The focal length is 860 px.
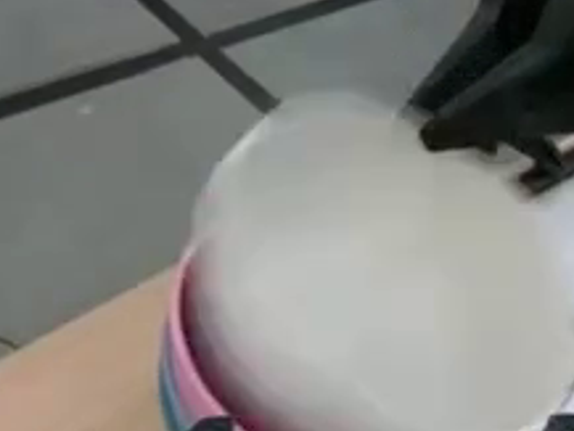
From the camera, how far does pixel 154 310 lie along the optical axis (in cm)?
44.4

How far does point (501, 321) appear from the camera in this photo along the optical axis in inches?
12.73

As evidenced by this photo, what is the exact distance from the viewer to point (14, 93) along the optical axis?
2.199 m

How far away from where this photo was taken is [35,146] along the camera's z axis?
2.064 m

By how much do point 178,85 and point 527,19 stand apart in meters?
2.030

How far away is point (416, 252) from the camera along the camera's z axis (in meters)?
0.336

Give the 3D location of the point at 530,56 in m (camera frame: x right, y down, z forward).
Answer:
(0.094, -0.060, 0.333)

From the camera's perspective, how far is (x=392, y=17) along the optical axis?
2798mm

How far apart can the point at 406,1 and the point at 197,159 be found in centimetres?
113.5

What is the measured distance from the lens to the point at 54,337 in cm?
42.0

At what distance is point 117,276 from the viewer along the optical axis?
178.7cm

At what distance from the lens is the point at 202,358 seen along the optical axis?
313 mm

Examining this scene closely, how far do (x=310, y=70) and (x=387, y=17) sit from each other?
44.1 cm

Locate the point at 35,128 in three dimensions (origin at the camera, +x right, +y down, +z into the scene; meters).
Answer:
(-0.604, -0.205, 2.114)

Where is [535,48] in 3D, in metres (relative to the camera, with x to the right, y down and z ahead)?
(0.096, -0.064, 0.335)
